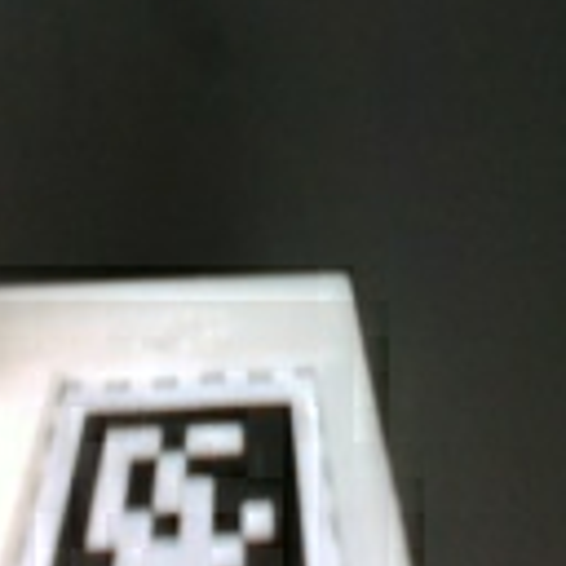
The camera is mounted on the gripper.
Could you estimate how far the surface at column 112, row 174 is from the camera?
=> about 13.5 centimetres
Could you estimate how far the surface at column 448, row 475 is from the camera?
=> about 15.5 centimetres
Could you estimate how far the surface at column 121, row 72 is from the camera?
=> about 13.1 centimetres
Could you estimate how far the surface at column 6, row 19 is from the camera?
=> about 12.8 centimetres
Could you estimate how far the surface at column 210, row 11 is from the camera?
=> about 13.0 centimetres
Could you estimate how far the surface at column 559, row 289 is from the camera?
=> about 14.8 centimetres
